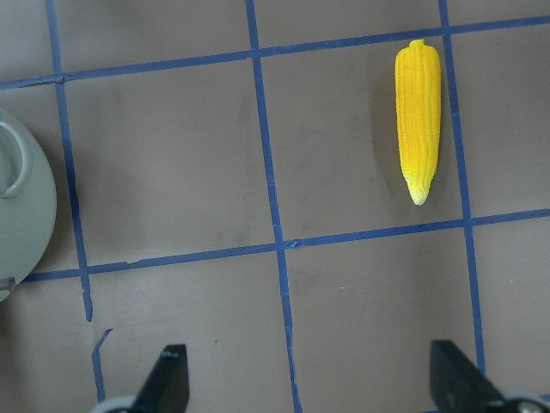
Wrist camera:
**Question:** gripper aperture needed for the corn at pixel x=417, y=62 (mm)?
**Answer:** The real-world width of the corn at pixel x=417, y=62 is close to 46 mm.

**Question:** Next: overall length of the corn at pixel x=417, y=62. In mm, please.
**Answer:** In real life, the corn at pixel x=417, y=62 is about 188 mm long.

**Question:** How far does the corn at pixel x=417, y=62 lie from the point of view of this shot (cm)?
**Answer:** The corn at pixel x=417, y=62 appears at a camera distance of 44.5 cm.

